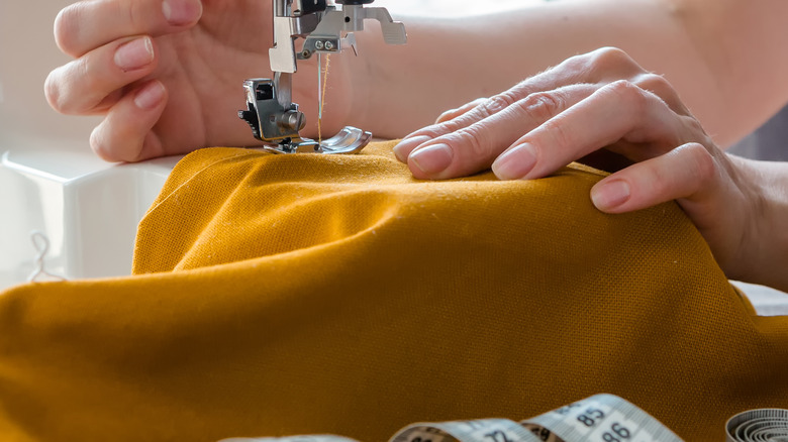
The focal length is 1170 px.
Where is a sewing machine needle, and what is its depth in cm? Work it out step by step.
Pixel: (319, 86)
Opposite edges: (319, 52), (320, 117)
Size in the image = sqrt((320 - 319)**2 + (117 - 52)**2) = 65 px
True size ~ 2.1 cm
Distance = focal length * true size / size in the image = 1170 * 2.1 / 65 = 37.8 cm
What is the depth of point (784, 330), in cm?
30.6
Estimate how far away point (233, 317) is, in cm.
25.9
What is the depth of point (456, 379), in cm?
28.1
